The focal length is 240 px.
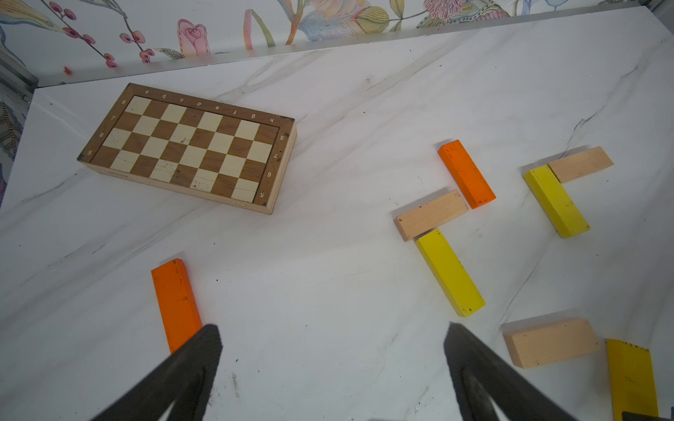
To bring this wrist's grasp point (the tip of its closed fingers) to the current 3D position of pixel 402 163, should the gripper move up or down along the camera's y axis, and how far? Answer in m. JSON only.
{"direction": "up", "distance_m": 0.105}

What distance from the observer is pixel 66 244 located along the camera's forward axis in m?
0.279

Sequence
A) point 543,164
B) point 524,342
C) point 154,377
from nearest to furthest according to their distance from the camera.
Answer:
point 154,377
point 524,342
point 543,164

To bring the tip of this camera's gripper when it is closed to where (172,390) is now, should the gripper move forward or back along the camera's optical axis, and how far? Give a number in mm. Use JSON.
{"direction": "back", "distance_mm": 27}

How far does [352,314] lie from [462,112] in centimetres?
31.7

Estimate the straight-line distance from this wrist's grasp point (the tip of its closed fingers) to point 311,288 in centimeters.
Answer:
18.0

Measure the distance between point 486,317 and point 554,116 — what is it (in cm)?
31.4

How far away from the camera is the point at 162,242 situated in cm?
28.3

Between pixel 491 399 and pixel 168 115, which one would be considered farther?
pixel 168 115

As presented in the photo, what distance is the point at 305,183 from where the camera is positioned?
0.314m

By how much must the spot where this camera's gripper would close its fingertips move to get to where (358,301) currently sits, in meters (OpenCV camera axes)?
(0.027, 0.051, 0.171)

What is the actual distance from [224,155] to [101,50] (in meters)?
0.308

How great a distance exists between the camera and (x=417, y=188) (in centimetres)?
31.5

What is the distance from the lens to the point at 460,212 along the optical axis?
29.0 centimetres

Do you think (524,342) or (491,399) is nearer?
(491,399)

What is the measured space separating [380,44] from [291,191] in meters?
0.297

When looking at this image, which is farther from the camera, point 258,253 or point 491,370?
point 258,253

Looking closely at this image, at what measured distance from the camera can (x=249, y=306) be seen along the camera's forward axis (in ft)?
0.857

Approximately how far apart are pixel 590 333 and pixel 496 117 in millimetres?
276

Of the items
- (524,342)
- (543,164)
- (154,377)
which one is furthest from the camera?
(543,164)

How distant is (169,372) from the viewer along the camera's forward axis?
0.226 feet

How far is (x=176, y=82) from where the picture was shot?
0.368 meters

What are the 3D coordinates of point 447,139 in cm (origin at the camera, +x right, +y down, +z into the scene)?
(16.5, -9.0, 34.4)

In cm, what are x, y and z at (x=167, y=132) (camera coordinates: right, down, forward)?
(-21.1, -8.6, 30.1)

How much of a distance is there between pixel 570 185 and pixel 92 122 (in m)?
0.674

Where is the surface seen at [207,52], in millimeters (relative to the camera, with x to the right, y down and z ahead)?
(-222, -250, 415)

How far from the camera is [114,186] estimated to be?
1.001 ft
